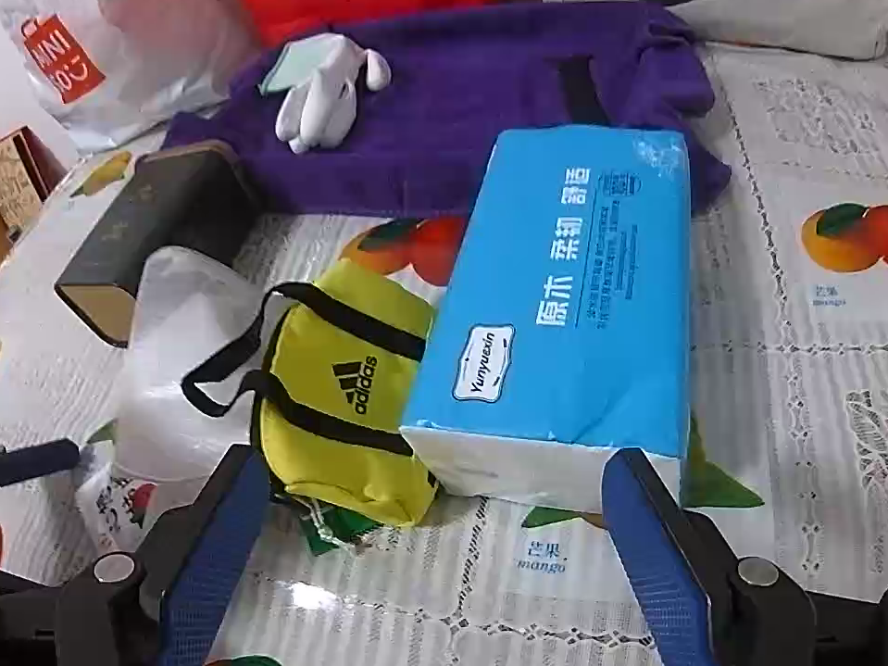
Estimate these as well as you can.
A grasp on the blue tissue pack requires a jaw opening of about 0.08 m.
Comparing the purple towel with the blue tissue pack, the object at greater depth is the purple towel.
